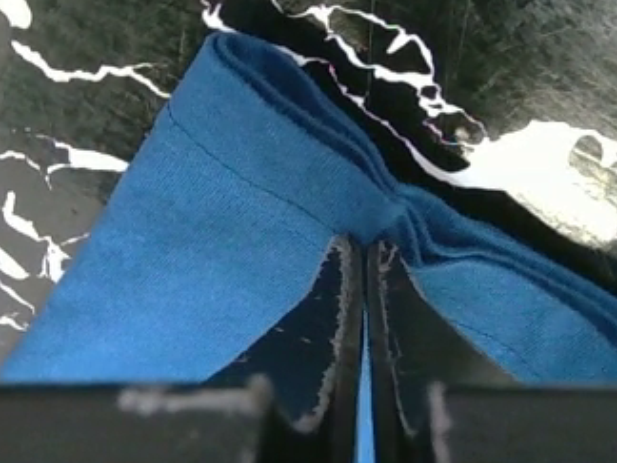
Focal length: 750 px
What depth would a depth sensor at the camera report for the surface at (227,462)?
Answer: By my estimate, the surface at (227,462) is 3.5 cm from the camera.
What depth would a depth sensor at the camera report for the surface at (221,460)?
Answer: By my estimate, the surface at (221,460) is 3.4 cm from the camera.
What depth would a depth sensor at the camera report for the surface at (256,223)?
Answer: By my estimate, the surface at (256,223) is 16.5 cm from the camera.
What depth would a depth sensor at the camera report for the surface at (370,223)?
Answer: By my estimate, the surface at (370,223) is 15.6 cm from the camera.
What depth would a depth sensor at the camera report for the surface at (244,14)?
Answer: By my estimate, the surface at (244,14) is 14.3 cm from the camera.
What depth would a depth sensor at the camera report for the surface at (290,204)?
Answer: By my estimate, the surface at (290,204) is 16.0 cm from the camera.
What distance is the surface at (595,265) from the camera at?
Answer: By my estimate, the surface at (595,265) is 16.0 cm from the camera.
